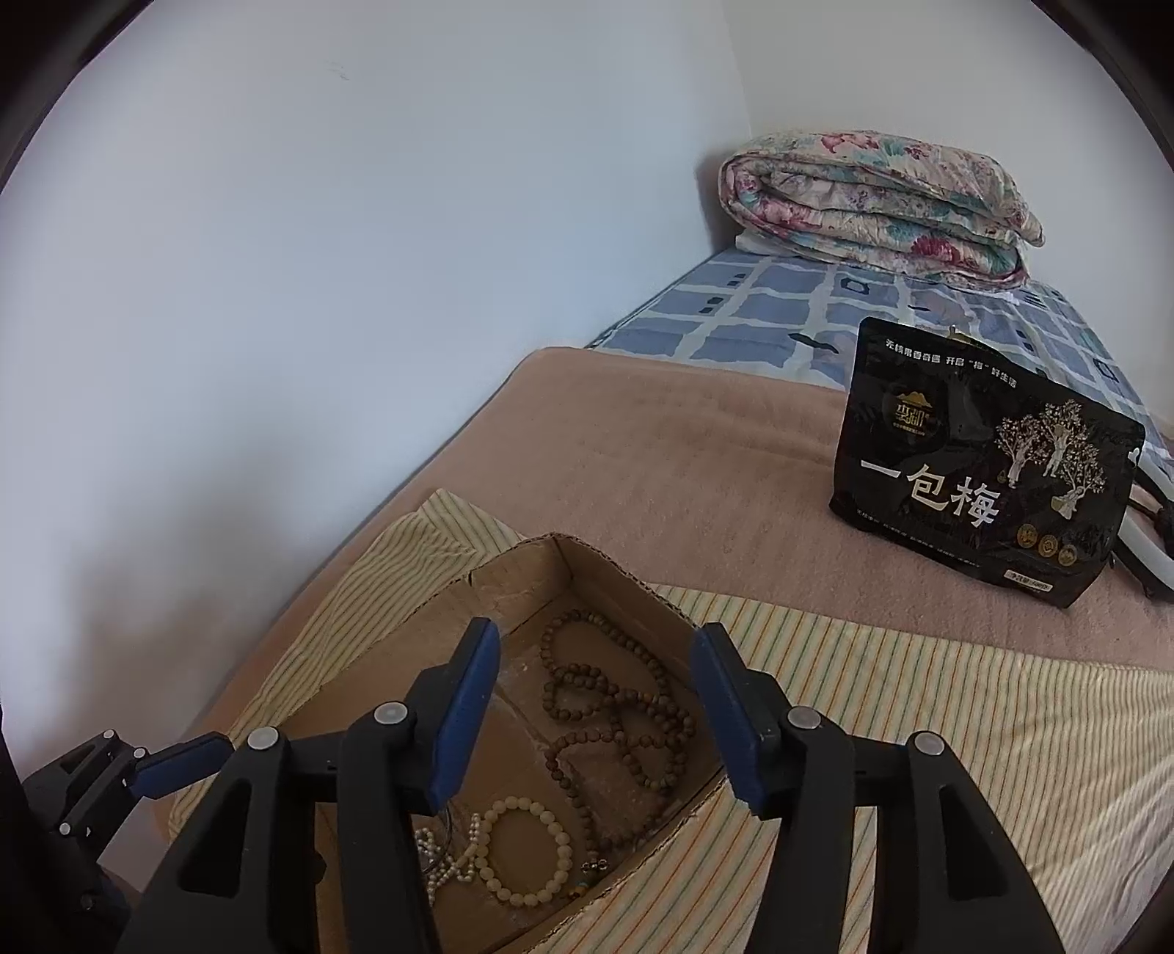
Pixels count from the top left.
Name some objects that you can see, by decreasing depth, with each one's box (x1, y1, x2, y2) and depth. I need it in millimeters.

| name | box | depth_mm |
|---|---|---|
| cardboard box | [282, 534, 721, 954] | 280 |
| brown wooden bead necklace | [540, 610, 696, 877] | 221 |
| white pearl bracelet | [414, 795, 573, 907] | 180 |

